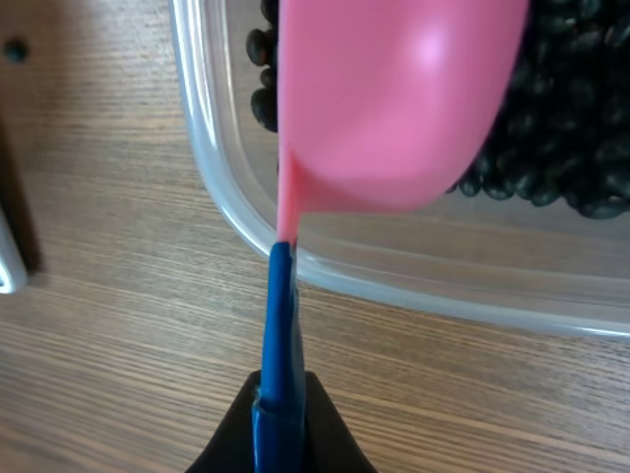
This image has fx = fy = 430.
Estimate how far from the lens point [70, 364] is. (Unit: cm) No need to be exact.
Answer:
27 centimeters from the camera.
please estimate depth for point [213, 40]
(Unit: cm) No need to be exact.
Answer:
Looks like 9 centimeters.
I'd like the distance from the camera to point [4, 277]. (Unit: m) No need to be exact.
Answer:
I'd estimate 0.23 meters.
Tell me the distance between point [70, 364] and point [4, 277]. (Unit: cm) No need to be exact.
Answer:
Around 8 centimeters.
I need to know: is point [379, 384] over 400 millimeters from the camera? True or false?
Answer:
false
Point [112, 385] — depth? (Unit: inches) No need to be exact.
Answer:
11 inches.
